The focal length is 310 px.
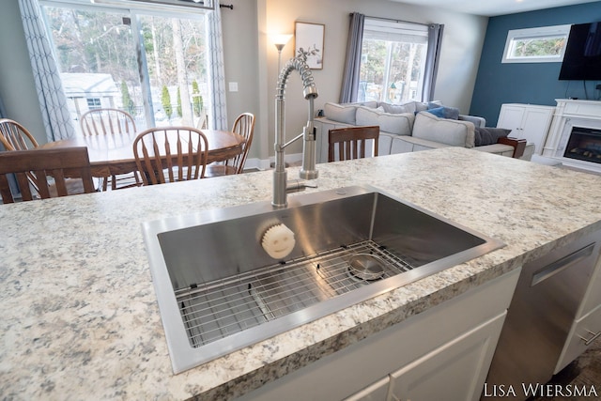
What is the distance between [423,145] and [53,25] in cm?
401

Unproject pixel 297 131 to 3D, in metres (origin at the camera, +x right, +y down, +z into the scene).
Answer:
(-0.05, -1.09, 4.98)

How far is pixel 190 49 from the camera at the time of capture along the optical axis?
3.94 metres

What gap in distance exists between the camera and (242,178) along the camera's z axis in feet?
4.21

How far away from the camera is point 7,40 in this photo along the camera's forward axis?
3.07m

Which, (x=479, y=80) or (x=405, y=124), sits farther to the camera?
(x=479, y=80)

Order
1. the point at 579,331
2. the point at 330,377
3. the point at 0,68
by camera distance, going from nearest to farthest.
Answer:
1. the point at 330,377
2. the point at 579,331
3. the point at 0,68

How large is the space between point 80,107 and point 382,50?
15.3ft

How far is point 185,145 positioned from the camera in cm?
243

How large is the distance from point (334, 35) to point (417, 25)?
5.84ft

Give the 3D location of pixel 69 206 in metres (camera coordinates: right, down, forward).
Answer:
(-0.73, 0.02, 0.99)

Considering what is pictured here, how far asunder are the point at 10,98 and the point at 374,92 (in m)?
5.09

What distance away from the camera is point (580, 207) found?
1105mm

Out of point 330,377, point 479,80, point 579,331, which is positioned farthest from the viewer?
point 479,80

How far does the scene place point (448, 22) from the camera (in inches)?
232

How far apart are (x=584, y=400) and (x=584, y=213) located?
0.98m

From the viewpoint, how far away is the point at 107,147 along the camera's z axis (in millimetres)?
2297

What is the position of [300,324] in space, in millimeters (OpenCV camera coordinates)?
(-1, 216, 544)

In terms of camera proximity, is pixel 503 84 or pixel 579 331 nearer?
pixel 579 331

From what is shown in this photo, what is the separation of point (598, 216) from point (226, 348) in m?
1.24

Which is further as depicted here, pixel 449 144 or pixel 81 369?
pixel 449 144

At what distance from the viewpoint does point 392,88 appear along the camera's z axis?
5891 millimetres

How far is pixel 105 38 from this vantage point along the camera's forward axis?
349 centimetres
